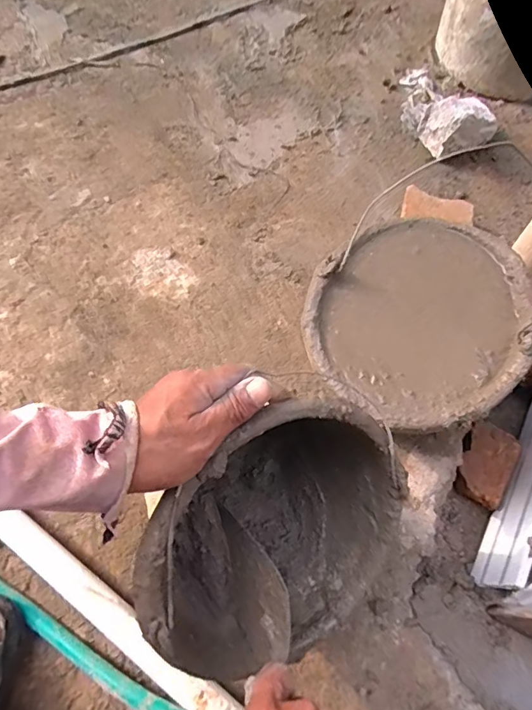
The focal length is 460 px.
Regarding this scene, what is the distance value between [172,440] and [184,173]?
624mm

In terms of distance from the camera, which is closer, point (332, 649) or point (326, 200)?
point (332, 649)

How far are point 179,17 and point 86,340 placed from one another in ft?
2.487

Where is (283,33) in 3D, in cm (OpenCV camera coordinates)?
(3.5, -64.8, 93.8)

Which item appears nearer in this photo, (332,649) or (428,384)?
(428,384)

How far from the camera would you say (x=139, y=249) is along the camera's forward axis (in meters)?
0.707

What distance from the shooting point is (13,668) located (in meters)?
0.465

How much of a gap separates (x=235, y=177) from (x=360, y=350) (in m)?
0.446

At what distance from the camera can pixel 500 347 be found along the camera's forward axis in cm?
44.9

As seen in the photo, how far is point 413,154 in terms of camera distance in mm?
770

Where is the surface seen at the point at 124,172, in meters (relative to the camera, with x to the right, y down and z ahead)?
(-0.238, -0.305, 0.779)

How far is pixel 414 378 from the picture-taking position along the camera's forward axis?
0.435 m

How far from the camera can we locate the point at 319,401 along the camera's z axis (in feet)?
1.117

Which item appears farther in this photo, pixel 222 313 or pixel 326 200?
pixel 326 200

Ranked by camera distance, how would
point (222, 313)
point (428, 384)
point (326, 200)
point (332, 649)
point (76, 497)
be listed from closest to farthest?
point (76, 497) < point (428, 384) < point (332, 649) < point (222, 313) < point (326, 200)

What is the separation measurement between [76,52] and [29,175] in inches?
14.81

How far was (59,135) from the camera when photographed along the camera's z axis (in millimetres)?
830

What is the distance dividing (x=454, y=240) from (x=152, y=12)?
88.9 centimetres

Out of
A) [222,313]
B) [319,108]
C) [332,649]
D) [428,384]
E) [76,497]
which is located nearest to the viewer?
[76,497]

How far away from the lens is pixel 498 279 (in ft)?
1.575

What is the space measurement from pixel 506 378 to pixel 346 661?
1.059ft

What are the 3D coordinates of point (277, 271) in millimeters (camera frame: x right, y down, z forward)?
(16, -122, 681)

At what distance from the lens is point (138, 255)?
702mm
